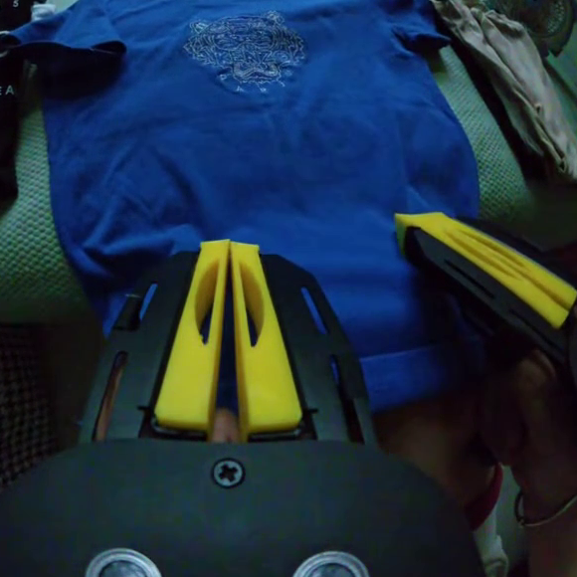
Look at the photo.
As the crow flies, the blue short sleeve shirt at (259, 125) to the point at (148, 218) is 5.2 in.
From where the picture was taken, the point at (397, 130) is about 10.2 in away.
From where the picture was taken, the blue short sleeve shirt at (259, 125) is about 9.1 in away.
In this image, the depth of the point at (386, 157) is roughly 9.9 in.
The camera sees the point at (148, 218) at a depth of 8.3 in.
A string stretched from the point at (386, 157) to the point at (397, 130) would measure 1.6 in.
